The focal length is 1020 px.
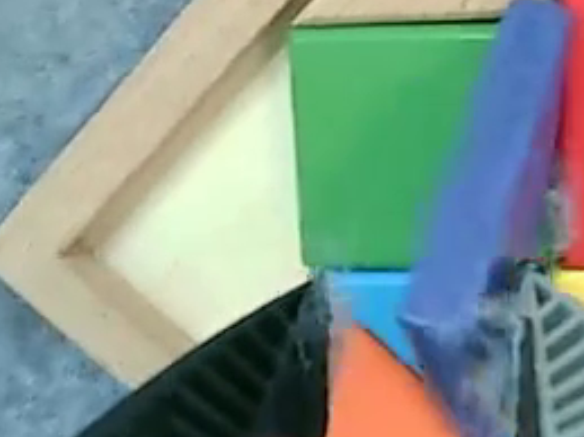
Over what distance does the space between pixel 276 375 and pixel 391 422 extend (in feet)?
0.159

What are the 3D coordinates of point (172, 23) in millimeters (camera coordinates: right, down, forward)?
(-17, -29, 150)

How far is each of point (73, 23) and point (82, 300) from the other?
1.63 inches

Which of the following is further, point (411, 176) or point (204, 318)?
point (204, 318)

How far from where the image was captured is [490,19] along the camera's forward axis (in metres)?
0.138

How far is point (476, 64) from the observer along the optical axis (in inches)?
5.25

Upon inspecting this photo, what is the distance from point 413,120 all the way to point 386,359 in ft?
0.120

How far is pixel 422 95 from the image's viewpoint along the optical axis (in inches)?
5.37

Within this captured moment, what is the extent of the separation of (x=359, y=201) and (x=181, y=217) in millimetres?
30

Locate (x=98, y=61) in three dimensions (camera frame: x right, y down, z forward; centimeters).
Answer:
(-2.9, -2.3, 15.4)

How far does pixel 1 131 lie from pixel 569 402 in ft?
0.325

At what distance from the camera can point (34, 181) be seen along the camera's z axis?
16.2cm

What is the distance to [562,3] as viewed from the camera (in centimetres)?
13.0

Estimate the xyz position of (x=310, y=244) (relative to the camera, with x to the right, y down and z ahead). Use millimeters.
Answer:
(3, 4, 147)

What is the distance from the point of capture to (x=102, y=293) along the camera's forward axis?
0.519 feet

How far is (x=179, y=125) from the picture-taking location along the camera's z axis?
0.147 meters

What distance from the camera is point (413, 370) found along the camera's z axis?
15.1 centimetres

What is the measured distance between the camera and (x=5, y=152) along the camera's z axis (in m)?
0.162
